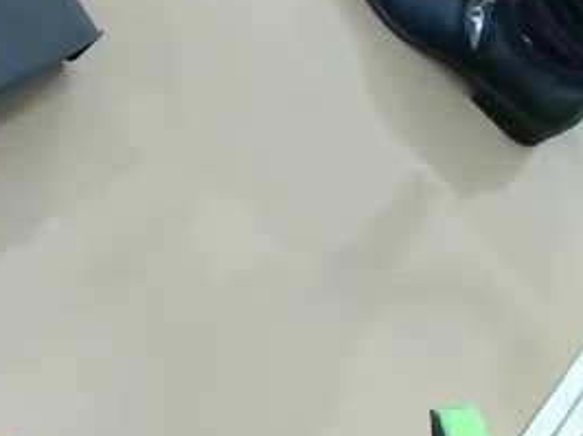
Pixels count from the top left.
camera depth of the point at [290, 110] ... 57.1 centimetres
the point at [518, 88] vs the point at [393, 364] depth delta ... 8.7 centimetres
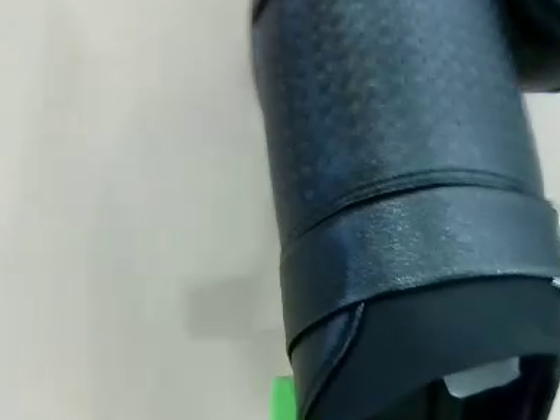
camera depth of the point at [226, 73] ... 24.2 centimetres
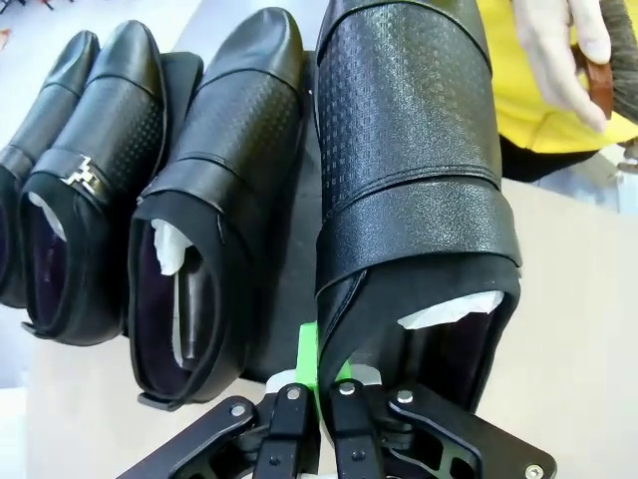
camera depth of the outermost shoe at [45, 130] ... 23.7 centimetres
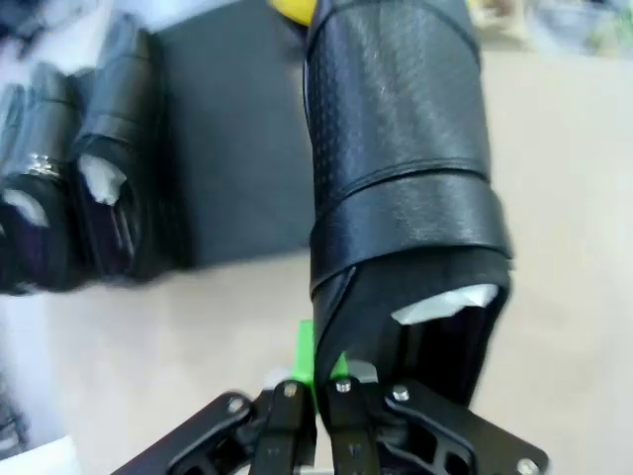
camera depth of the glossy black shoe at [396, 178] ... 10.1 centimetres
